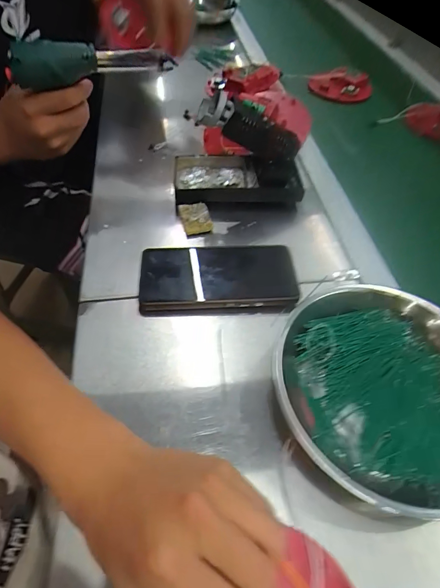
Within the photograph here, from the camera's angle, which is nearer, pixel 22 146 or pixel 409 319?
pixel 409 319

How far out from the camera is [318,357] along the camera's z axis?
321 millimetres

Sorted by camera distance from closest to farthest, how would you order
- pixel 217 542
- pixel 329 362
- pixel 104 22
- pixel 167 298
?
pixel 217 542 < pixel 329 362 < pixel 167 298 < pixel 104 22

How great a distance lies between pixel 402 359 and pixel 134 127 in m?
0.788

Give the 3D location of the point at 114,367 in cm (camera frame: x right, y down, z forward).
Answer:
(-9.5, 6.6, 32.1)

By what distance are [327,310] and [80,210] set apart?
0.551 meters

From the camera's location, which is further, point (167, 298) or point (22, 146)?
point (22, 146)

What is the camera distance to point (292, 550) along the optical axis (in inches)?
9.30

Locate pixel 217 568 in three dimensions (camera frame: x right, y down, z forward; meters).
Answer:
(-0.001, 0.137, 0.178)

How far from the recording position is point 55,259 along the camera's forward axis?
0.747 m

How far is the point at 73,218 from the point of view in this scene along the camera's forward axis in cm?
70.0

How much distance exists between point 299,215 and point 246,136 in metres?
0.128

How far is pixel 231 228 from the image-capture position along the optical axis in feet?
1.622

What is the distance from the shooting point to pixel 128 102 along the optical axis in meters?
0.784

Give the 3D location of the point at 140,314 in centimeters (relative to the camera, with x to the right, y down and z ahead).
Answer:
(-8.1, 2.1, 36.5)

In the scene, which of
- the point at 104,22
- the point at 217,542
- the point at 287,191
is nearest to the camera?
the point at 217,542

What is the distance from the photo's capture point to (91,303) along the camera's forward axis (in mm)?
362

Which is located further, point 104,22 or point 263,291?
point 104,22

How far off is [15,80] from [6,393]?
0.369 metres

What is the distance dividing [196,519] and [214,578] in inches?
1.04

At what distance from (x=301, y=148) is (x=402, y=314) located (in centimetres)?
31.1

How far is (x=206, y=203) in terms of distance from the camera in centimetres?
46.0

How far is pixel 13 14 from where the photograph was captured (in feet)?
1.679
